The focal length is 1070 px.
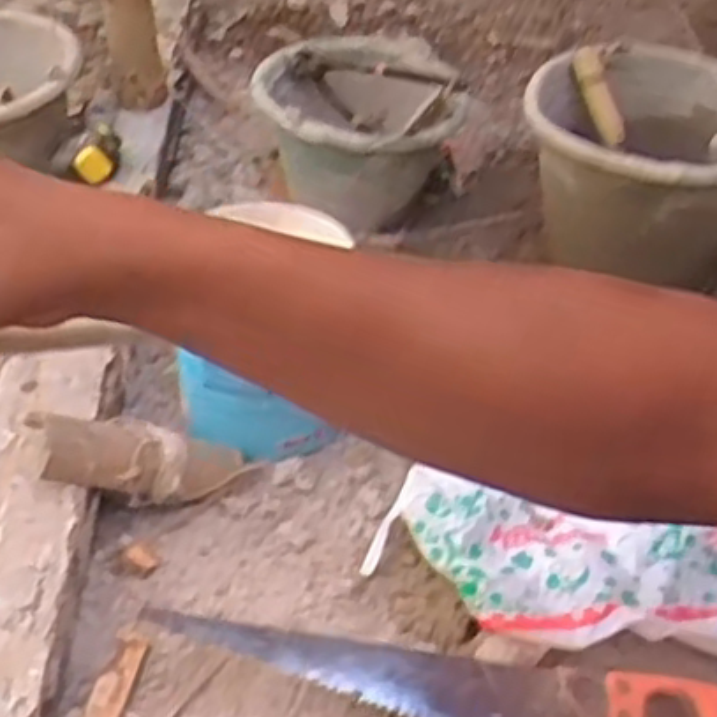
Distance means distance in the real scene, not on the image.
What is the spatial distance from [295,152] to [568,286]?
90.4 centimetres

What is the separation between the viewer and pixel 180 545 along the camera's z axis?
3.117ft

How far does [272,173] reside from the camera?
1.369m

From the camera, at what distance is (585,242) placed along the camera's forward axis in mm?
1186

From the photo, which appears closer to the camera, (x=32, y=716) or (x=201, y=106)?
(x=32, y=716)

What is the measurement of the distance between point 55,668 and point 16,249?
1.894 feet

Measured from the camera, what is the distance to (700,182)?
1009mm

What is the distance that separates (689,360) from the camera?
1.199 feet

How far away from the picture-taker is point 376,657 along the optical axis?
0.801 meters

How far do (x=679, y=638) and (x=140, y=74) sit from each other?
37.50 inches

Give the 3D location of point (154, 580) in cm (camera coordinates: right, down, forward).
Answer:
(-17.3, 18.9, 92.0)

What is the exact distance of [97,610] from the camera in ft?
2.964

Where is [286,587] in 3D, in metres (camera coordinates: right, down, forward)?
(-0.061, 0.194, 0.909)

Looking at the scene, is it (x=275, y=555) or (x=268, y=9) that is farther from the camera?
(x=268, y=9)

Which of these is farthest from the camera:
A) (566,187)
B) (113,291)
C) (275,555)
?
(566,187)

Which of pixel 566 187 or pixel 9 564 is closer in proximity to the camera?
pixel 9 564

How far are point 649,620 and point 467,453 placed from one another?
1.557ft

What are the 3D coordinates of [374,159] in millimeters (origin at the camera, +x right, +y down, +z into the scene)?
(19, -225, 1216)

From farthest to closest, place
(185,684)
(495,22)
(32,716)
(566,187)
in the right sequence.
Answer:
1. (495,22)
2. (566,187)
3. (185,684)
4. (32,716)

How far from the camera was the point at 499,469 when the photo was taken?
39.7 centimetres

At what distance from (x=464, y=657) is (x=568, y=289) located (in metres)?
0.507

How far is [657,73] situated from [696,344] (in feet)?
2.915

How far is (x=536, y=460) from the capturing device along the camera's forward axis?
1.279ft
